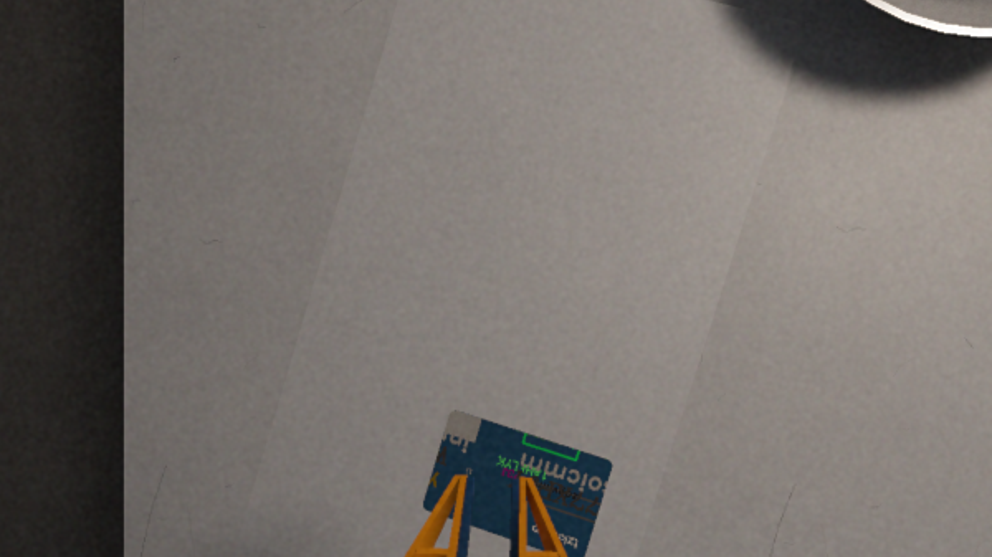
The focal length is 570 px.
<question>distance gripper fingertips→the card?
a) 20.7 cm
b) 29.2 cm
c) 14.7 cm
d) 10.4 cm</question>
<answer>c</answer>
<question>lateral offset of the surface at <144, 362> from the gripper fingers?
a) right: 19.9 cm
b) left: 19.9 cm</question>
<answer>b</answer>
<question>Which way is the surface at <890, 78> from the fingertips, left or right, and how far?
a) right: 18.1 cm
b) left: 18.1 cm</question>
<answer>a</answer>
<question>distance camera the surface at <144, 362>
a) 31.4 cm
b) 52.5 cm
c) 18.8 cm</question>
<answer>a</answer>
<question>State the lateral offset of the surface at <447, 450> with respect to the gripper tips.
a) left: 3.0 cm
b) right: 3.0 cm</question>
<answer>a</answer>
